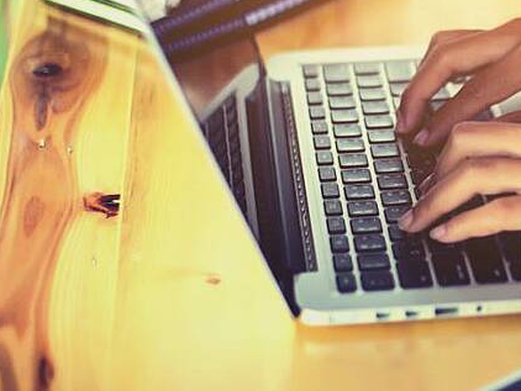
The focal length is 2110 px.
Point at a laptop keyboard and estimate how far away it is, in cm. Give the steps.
Position in the image: (387, 189)
Opposite edges: (312, 64), (446, 286)
Apparent span = √((446 - 312)² + (286 - 64)²) = 259 px
Real span ≈ 15.3 cm
Depth = focal length × real span / apparent span = 2110 × 15.3 / 259 = 124.6 cm
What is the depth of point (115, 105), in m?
1.38
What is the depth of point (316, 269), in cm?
117.3
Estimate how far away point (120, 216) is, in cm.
125.0
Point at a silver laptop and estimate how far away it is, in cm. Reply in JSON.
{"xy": [298, 121], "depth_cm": 132.0}
